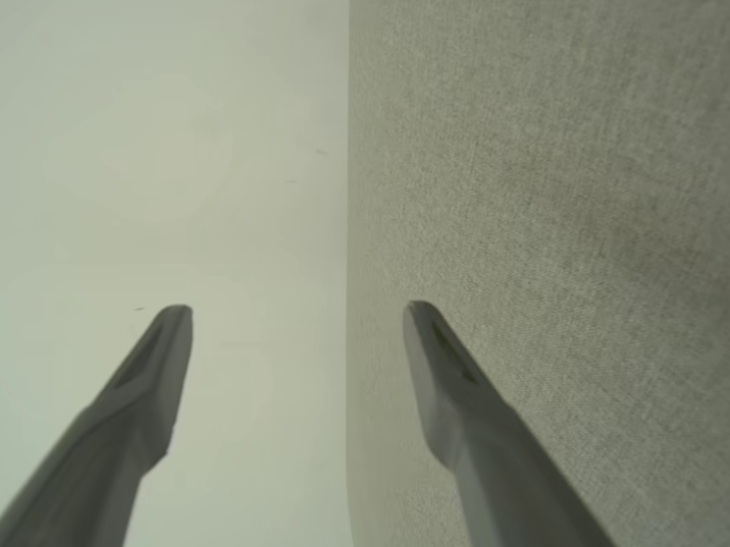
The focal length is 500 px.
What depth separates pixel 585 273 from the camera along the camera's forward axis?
0.154 m

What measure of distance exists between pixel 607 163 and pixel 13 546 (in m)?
0.153

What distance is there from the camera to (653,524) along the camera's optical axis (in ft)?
0.453

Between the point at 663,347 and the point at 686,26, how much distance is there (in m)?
0.074

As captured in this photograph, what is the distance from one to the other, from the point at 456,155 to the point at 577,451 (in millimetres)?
128

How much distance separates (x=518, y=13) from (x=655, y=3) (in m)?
0.057

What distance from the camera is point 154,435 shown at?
0.083m

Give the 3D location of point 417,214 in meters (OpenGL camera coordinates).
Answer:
(0.028, 0.031, -0.272)

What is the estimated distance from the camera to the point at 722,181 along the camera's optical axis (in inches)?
4.46

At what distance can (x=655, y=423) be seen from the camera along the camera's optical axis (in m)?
0.135

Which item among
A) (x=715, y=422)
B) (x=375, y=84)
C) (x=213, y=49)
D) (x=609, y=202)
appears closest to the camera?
(x=715, y=422)

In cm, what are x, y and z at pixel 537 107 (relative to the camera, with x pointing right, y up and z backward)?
(5.5, 5.3, -16.8)

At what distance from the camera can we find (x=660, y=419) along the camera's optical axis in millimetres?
134

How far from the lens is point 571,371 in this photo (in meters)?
0.163

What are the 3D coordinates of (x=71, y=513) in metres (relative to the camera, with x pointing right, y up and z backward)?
(-0.039, -0.032, -0.061)

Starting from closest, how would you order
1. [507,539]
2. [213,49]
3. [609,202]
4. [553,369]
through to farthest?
[507,539] → [609,202] → [553,369] → [213,49]

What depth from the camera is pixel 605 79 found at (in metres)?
0.140

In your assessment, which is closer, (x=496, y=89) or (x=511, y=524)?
(x=511, y=524)

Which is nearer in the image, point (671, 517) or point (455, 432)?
point (455, 432)

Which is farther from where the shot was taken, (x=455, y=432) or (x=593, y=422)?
(x=593, y=422)

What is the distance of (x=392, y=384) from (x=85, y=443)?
0.296 m

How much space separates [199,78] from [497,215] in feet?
1.248

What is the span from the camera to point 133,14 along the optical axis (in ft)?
1.440
